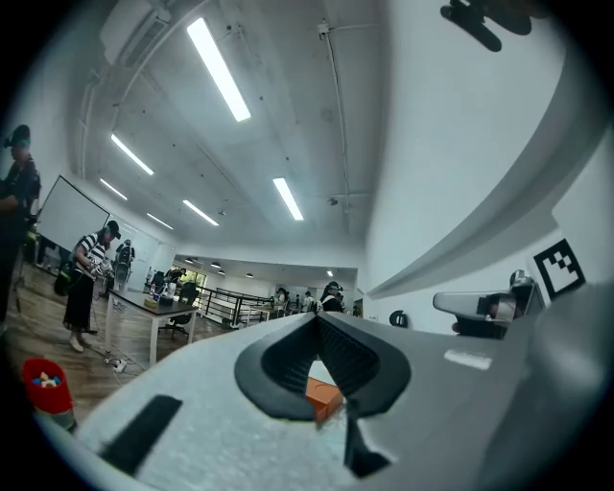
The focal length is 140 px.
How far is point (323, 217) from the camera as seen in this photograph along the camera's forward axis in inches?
143.17

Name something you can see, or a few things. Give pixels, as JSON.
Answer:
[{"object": "orange box", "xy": [325, 398]}]

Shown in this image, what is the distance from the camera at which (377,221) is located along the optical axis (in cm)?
210.7

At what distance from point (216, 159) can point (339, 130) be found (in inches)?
93.98

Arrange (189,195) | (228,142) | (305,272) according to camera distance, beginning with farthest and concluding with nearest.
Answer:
(305,272) > (189,195) > (228,142)

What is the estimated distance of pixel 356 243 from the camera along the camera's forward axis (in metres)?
3.884

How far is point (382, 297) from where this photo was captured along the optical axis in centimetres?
223.1

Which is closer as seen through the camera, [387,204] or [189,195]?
[387,204]

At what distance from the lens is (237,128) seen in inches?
70.92

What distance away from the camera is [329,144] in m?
1.909

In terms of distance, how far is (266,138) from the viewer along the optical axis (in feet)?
6.430

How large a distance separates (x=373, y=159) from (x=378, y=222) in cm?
95.7

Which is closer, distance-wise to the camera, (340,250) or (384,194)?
(384,194)

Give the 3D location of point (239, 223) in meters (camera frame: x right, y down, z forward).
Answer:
(-2.485, -0.695, 4.749)

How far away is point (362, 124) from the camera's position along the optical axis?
1.442 metres

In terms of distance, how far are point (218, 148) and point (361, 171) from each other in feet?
8.494

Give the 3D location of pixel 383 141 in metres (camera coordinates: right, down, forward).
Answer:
(0.868, -1.224, 1.413)

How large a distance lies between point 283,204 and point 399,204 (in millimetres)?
2812
